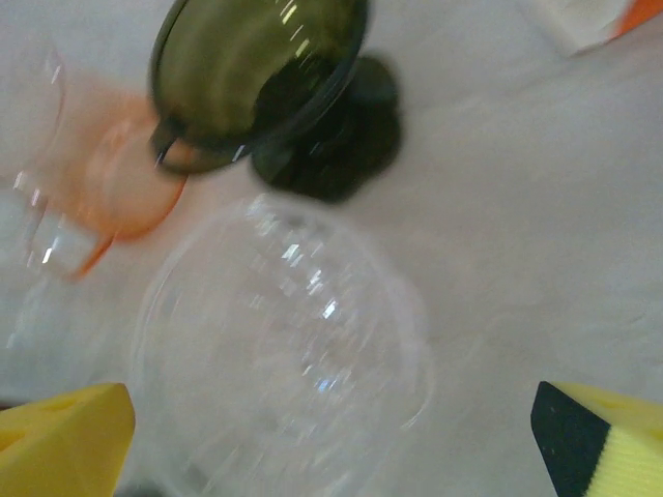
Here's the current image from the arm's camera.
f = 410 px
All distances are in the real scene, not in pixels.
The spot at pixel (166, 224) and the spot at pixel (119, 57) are 17.2 cm apart.
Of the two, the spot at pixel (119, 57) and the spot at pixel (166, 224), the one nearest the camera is the spot at pixel (166, 224).
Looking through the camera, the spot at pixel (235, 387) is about 22.5 cm away.
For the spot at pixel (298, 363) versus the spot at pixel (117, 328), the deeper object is the spot at pixel (117, 328).
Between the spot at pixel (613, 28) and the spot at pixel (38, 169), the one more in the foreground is the spot at pixel (613, 28).
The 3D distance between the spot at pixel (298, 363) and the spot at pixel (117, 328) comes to 13.9 cm.
